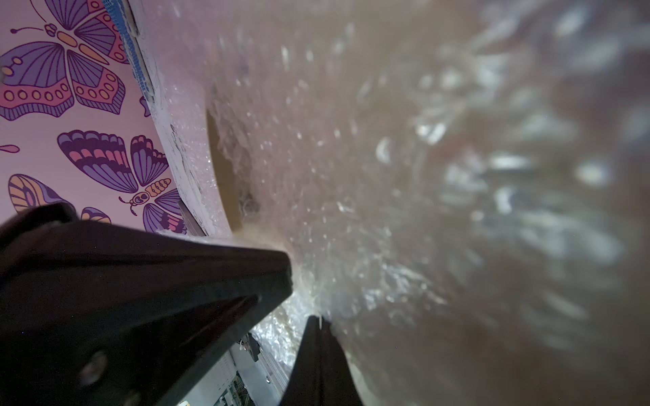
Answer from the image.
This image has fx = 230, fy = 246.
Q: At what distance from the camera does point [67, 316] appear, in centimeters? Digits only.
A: 5.6
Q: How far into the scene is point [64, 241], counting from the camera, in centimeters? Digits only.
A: 6.9
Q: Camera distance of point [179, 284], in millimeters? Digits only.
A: 70
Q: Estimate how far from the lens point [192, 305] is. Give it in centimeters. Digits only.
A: 7.4
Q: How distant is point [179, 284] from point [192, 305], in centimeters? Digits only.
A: 0.9
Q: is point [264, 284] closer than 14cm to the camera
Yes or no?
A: yes
